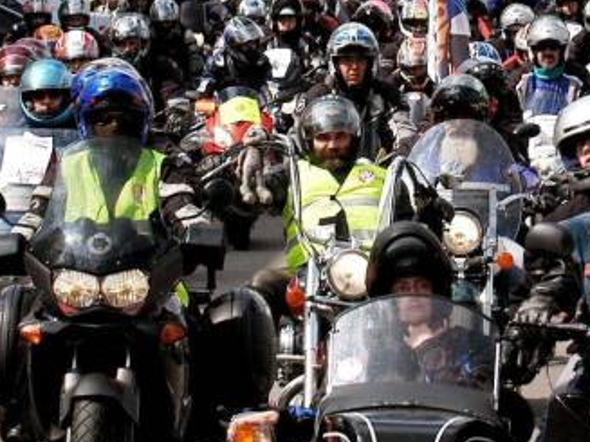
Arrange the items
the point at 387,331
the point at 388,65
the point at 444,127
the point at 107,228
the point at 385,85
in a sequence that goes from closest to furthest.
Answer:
the point at 387,331
the point at 107,228
the point at 444,127
the point at 385,85
the point at 388,65

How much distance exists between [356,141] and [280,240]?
35.2 feet

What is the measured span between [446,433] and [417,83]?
37.5 ft

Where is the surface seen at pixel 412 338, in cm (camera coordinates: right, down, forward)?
(32, 32, 861)

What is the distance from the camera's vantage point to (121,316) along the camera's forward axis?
10.4m

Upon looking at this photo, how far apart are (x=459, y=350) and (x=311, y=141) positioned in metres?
3.58

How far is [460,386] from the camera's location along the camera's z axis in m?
8.53

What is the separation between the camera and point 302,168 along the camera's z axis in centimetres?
1216

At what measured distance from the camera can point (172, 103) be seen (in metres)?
18.9

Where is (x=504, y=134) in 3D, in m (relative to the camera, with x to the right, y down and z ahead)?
(1.06, -0.44, 16.03)

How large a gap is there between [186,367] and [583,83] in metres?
8.52

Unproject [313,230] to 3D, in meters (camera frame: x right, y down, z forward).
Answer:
(0.06, 0.03, 11.33)

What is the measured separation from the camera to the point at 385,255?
9.12m

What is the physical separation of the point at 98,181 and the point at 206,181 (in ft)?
1.96

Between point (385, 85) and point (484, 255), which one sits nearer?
point (484, 255)

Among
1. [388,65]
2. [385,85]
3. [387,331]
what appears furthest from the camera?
[388,65]

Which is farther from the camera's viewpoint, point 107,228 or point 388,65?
point 388,65

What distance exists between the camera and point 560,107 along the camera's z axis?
18.6 meters

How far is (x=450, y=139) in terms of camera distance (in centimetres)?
1256

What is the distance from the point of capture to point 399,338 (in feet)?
28.2

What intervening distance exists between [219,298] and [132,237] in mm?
895

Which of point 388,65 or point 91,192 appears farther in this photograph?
point 388,65

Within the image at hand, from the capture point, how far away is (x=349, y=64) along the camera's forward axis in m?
15.5
